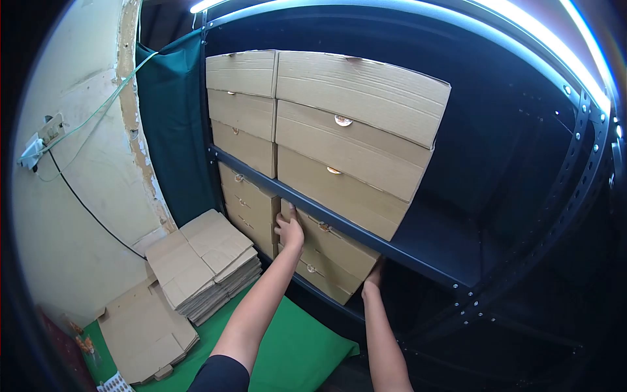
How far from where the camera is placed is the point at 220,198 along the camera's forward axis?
0.759 metres

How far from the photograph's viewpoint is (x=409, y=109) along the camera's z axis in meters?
0.248

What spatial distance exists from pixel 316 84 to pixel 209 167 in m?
0.553

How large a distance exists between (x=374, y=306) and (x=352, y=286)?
4.70 inches

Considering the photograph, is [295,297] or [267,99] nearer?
[267,99]

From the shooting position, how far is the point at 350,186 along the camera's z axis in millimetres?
373

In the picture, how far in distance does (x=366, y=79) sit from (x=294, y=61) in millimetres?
142

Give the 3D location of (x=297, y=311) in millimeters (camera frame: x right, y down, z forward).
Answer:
(-79, 456, 652)

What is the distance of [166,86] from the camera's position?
0.417 meters

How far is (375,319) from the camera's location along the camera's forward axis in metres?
0.395

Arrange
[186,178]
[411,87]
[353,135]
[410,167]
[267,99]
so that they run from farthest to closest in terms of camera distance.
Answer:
[186,178] → [267,99] → [353,135] → [410,167] → [411,87]

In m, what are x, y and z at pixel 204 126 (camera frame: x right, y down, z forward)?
(-0.387, -0.216, 0.576)

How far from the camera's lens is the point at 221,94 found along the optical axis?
1.498ft

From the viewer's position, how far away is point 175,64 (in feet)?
1.298

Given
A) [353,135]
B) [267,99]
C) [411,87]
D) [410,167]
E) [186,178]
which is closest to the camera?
[411,87]

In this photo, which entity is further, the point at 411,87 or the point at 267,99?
the point at 267,99

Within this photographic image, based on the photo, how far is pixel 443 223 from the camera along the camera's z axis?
0.432 meters

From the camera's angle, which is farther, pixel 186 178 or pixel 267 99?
pixel 186 178

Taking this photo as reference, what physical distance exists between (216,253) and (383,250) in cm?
57.5

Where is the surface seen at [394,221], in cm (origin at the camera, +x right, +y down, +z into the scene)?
(14.1, 5.8, 34.9)

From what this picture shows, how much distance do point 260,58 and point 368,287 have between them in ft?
1.907

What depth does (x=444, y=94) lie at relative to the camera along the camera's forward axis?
8.26 inches

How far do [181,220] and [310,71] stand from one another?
76.1 cm
